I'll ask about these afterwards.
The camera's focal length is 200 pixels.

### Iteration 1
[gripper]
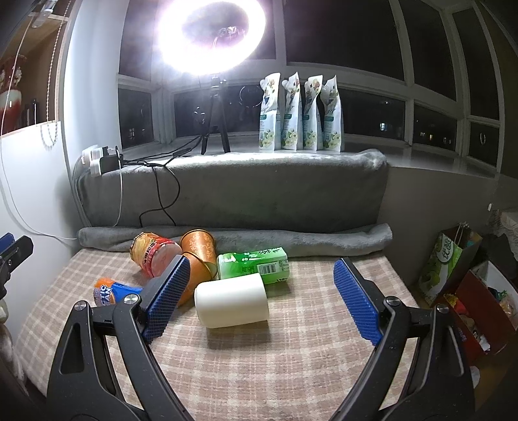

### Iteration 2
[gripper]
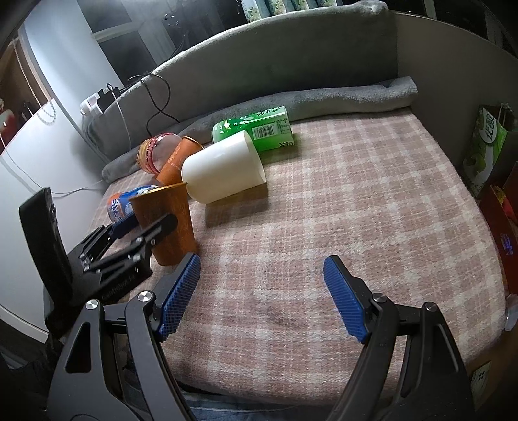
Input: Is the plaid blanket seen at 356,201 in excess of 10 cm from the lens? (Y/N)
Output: Y
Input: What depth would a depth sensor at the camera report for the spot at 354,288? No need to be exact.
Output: about 8 cm
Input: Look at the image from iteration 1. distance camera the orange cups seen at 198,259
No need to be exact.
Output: about 31 cm
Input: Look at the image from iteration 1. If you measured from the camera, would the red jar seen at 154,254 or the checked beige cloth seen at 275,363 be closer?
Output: the checked beige cloth
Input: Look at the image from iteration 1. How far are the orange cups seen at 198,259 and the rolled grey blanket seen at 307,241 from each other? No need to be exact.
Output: about 21 cm
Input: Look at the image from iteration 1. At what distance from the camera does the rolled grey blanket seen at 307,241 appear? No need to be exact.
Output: about 38 cm
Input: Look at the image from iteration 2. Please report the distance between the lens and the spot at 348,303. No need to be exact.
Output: about 8 cm
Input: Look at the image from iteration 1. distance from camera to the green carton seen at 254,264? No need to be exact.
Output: about 31 cm
